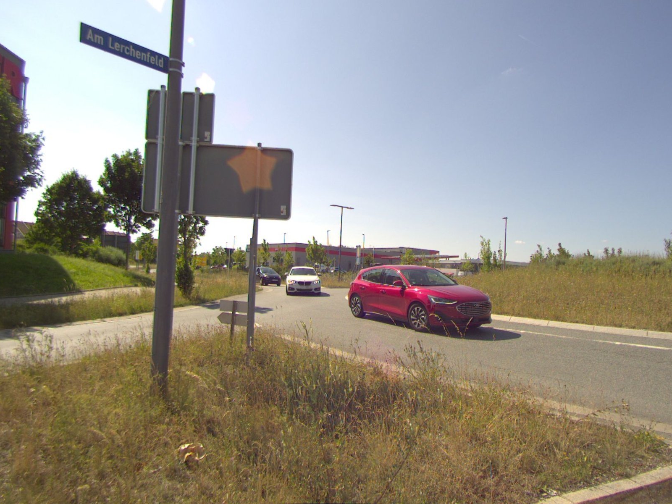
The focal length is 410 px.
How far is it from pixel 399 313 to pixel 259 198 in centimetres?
541

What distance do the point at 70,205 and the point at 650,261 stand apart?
4785cm

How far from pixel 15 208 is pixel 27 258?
7.37 meters

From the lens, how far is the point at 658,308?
9.89m

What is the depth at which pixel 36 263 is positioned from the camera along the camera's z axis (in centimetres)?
1852

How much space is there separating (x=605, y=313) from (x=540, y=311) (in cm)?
149

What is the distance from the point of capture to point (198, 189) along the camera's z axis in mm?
5293

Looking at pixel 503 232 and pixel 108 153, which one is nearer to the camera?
pixel 108 153

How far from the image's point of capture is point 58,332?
7979 millimetres

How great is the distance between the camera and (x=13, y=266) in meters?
17.0

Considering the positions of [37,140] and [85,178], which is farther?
[85,178]

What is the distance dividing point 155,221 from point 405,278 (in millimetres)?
8513

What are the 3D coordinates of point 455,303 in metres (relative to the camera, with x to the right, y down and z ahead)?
(2.62, 1.08, 9.12)

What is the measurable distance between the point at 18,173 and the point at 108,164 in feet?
44.0

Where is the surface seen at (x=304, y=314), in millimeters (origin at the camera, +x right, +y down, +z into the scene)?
(-863, 1654, 11373)

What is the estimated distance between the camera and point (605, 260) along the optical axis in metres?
16.9

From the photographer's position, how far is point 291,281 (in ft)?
68.1

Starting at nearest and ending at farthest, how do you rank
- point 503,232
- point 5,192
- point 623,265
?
point 5,192 < point 623,265 < point 503,232

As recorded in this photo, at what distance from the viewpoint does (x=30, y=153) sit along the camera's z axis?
14407 mm

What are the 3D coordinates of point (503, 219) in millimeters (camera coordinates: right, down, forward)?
(16901, -3157, 41981)

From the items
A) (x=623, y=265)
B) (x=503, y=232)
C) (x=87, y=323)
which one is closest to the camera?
(x=87, y=323)

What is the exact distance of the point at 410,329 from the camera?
8.98 metres

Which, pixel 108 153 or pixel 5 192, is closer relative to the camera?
pixel 5 192
